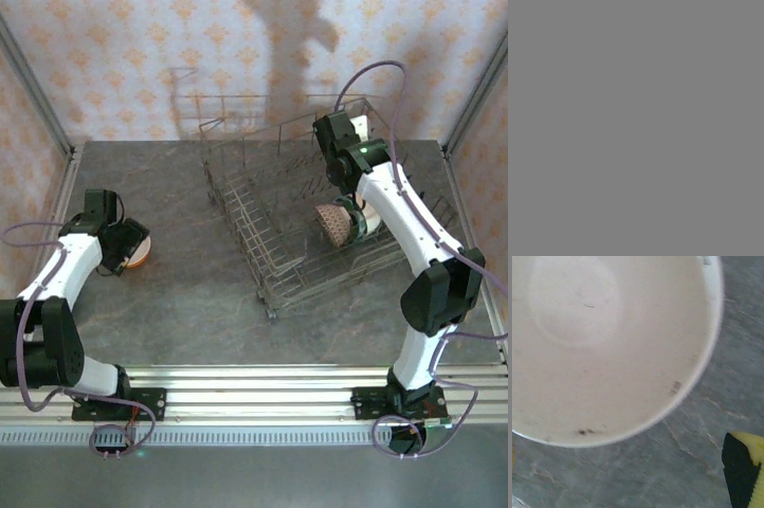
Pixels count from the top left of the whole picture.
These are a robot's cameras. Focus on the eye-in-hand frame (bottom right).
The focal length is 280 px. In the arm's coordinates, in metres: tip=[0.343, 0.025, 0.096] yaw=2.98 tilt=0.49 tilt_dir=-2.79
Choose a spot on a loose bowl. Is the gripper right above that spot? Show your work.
Loose bowl: at (576, 303)
Spot straight below the gripper: (579, 403)
Error right in the picture ≈ 0.008 m
Error up in the picture ≈ 0.043 m
Picture right, in the arm's axes = (cos(yaw), sin(yaw)) = (cos(2.98), sin(2.98)) = (-0.987, 0.161)
Picture up, in the arm's axes = (-sin(yaw), cos(yaw)) = (-0.161, -0.987)
Move = error right × picture right + error up × picture up = 0.008 × (-0.987, 0.161) + 0.043 × (-0.161, -0.987) = (-0.015, -0.041) m
Target = tip + move = (0.343, 0.025) + (-0.015, -0.041) = (0.328, -0.016) m
Length of the move = √((-0.015)² + (-0.041)²) = 0.044 m
Lined up (within 0.02 m)? 0.044 ≥ 0.02, so no
